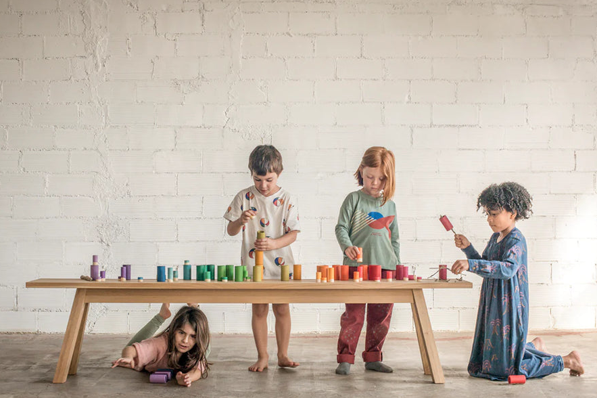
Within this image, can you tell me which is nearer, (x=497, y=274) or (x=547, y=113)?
(x=497, y=274)

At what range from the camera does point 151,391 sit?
11.5 ft

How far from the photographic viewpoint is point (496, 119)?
18.0 feet

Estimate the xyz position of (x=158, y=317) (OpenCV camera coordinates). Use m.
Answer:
(-0.81, 0.69, 4.10)

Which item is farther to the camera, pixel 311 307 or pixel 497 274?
pixel 311 307

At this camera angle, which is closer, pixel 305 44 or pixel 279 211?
pixel 279 211

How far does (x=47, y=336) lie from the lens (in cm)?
521

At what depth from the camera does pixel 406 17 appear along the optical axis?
547cm

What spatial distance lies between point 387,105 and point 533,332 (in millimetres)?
2056

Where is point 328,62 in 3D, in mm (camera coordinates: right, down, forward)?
(227, -1040, 5419)

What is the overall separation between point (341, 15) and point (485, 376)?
2.94 metres

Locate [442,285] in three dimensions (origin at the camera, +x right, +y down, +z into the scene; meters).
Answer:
(0.74, 0.45, 3.63)

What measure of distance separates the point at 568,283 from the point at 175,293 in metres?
3.30

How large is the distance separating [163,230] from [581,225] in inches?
127

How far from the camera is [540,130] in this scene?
18.1 ft

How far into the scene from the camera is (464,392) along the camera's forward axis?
3.52 metres

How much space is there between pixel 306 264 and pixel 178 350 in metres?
1.75

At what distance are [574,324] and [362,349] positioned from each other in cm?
186

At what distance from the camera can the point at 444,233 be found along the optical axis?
5455mm

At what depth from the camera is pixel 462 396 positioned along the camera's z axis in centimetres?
342

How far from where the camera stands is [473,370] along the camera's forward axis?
389 centimetres
